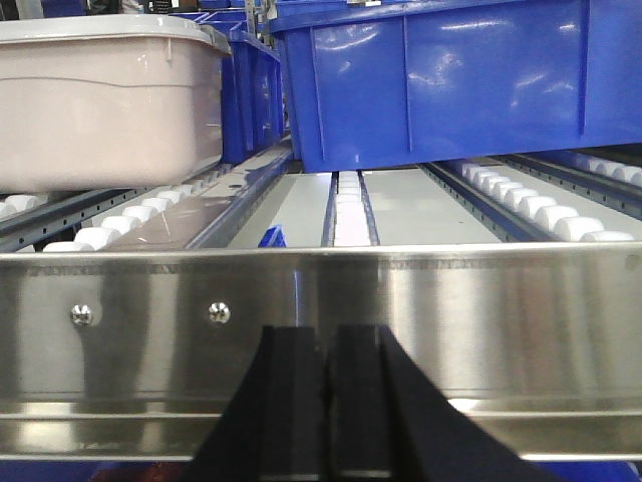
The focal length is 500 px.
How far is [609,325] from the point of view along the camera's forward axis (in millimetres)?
194

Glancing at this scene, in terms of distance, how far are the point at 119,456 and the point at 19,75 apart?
372 millimetres

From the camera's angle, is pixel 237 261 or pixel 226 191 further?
pixel 226 191

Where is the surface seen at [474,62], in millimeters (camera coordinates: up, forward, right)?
(170, 529, 164)

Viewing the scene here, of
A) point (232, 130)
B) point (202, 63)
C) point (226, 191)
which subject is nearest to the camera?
point (226, 191)

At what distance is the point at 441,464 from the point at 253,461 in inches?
1.03

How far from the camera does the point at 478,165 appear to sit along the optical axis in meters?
0.59

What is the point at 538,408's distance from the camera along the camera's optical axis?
0.663 feet

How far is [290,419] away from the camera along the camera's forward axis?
80mm

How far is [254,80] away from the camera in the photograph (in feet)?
2.29

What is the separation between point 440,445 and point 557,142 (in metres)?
0.56

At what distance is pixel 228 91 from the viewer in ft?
2.02

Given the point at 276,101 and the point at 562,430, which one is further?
the point at 276,101

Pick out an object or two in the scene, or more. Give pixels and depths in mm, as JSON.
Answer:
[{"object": "shelf lip", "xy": [450, 320], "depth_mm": 197}, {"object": "white bin", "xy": [105, 100], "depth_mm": 446}, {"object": "roller lanes", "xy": [551, 216], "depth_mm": 325}]

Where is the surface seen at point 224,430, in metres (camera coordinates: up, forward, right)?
(-0.033, 0.079, -0.015)

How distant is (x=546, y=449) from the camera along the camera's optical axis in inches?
7.84

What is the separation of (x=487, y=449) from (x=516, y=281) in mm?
134

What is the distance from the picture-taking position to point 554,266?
190 mm
